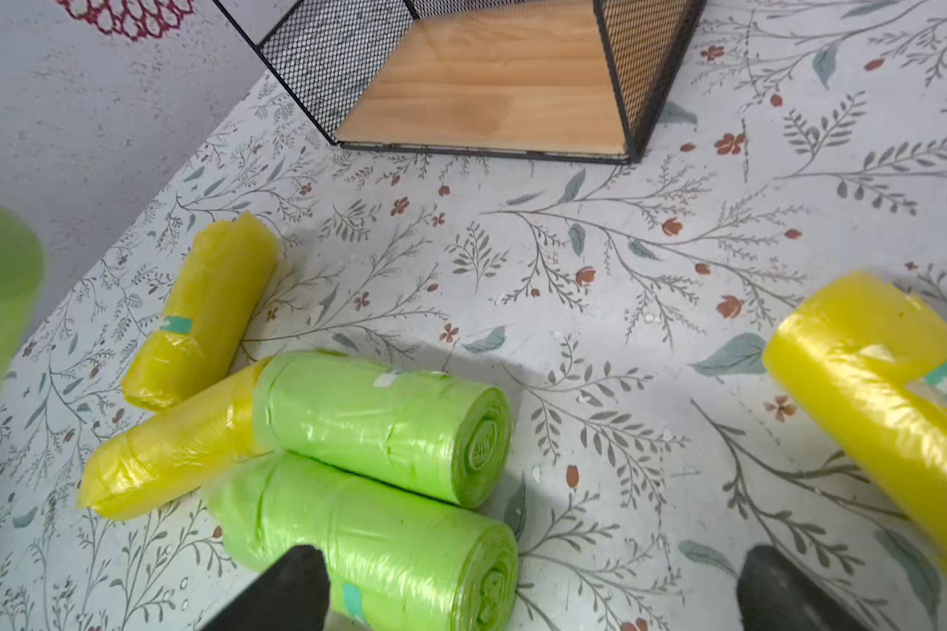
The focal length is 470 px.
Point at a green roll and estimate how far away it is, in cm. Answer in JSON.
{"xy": [422, 559], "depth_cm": 17.2}
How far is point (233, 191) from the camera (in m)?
0.488
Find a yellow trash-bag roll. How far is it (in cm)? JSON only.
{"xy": [185, 356], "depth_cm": 30.8}
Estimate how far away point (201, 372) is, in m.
0.313
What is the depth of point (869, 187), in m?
0.227
